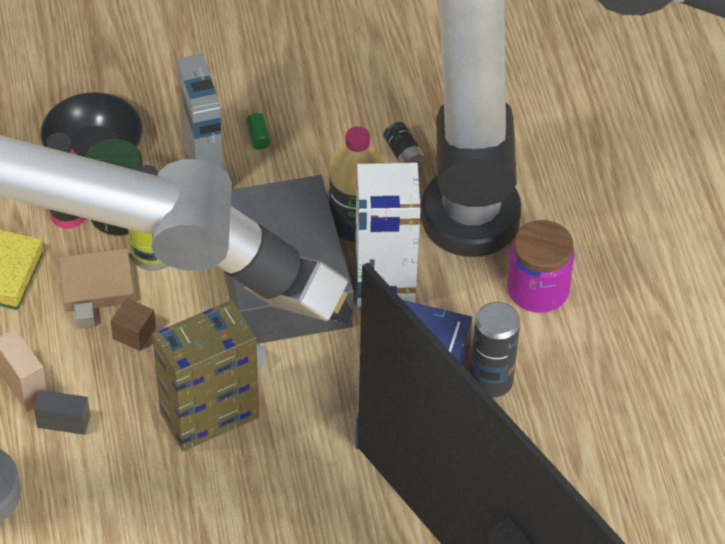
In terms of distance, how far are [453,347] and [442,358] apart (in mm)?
441

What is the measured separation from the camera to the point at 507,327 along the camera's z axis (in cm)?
277.4

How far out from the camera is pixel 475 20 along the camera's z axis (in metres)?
2.68

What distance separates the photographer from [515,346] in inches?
110.43

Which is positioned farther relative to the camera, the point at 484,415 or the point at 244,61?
the point at 244,61

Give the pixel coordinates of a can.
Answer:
[495,347]

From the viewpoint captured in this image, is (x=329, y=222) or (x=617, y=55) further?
(x=617, y=55)

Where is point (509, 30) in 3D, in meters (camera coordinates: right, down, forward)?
(0.200, -0.328, 3.228)

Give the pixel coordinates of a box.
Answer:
(207, 375)

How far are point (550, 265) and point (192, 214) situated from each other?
0.69 meters

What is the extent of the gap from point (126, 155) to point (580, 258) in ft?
1.92

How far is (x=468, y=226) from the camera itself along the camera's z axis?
9.795 feet

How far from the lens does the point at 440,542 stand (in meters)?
2.67

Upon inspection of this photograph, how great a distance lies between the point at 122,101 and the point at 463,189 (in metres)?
0.49

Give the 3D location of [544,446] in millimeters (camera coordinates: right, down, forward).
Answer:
(217, 208, 2836)

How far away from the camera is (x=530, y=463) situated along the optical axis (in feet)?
7.68

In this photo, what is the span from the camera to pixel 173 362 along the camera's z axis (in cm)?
269.6

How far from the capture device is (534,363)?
2906mm

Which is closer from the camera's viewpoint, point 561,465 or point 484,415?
point 484,415
